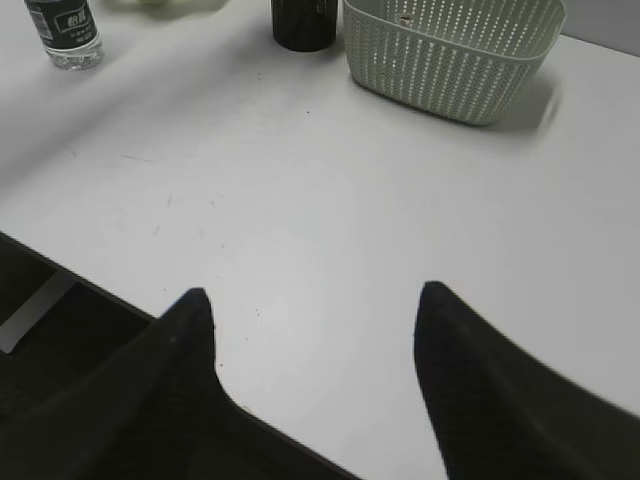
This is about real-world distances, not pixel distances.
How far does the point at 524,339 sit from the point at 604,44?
435mm

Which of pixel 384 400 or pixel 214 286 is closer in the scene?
pixel 384 400

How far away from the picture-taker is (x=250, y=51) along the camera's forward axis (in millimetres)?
579

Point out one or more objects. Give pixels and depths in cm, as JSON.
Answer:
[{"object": "basket", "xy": [450, 51], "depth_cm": 44.7}, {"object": "bottle", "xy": [62, 31], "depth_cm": 50.6}]

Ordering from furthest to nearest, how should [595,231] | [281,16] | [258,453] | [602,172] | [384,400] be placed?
[258,453] → [281,16] → [602,172] → [595,231] → [384,400]

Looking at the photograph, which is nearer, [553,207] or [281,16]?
[553,207]

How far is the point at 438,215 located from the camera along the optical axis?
0.43m

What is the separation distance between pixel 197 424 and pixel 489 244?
35.4 centimetres

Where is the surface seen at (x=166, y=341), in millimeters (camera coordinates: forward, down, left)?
(91, 22, 29)

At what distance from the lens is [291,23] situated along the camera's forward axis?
56.3 centimetres

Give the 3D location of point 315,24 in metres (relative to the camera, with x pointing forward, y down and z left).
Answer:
(0.564, -0.225, 0.008)

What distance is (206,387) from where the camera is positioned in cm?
11.3

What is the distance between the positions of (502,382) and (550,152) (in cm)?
46.5

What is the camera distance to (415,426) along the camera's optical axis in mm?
325

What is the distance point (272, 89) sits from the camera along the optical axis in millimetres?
538

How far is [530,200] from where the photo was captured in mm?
448

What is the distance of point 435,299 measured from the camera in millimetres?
108

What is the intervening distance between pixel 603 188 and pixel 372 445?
1.053ft
